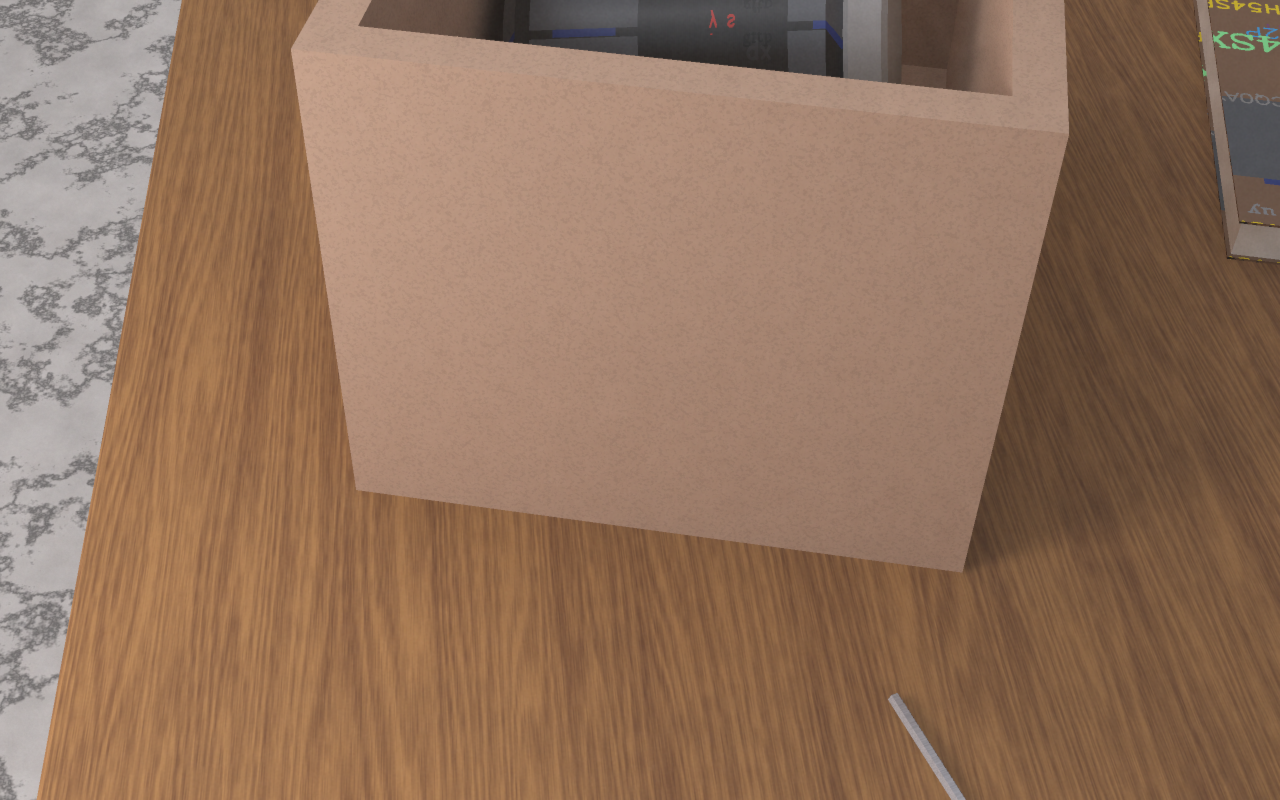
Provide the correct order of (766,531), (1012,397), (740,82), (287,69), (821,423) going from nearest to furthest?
1. (740,82)
2. (821,423)
3. (766,531)
4. (1012,397)
5. (287,69)

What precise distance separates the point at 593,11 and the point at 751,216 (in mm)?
153

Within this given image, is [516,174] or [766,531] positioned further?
[766,531]

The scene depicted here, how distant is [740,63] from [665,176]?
13.1 centimetres

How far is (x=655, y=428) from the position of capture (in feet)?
1.666

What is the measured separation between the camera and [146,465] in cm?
55.7

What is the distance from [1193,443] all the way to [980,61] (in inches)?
5.99

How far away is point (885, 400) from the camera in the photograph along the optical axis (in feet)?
1.588

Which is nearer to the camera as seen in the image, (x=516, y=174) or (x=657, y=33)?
(x=516, y=174)

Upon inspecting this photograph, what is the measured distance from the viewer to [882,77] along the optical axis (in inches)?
21.78

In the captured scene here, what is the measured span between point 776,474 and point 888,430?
0.132ft

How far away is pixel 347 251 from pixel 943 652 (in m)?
0.216

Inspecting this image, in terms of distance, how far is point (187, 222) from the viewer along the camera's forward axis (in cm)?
65.0

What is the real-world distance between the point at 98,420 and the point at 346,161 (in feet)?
3.462

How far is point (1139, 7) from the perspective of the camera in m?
0.778

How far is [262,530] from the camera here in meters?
0.538

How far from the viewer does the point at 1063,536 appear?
54.3 centimetres

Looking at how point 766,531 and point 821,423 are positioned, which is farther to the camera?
point 766,531

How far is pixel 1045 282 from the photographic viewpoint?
0.634 metres

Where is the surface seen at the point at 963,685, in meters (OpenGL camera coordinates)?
(0.097, -0.086, -0.499)

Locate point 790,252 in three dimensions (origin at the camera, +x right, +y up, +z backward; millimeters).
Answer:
(41, 40, -452)

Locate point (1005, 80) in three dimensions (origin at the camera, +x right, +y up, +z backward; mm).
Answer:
(99, 86, -448)

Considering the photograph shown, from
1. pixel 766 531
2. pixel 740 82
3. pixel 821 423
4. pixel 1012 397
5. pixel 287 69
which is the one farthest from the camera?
pixel 287 69
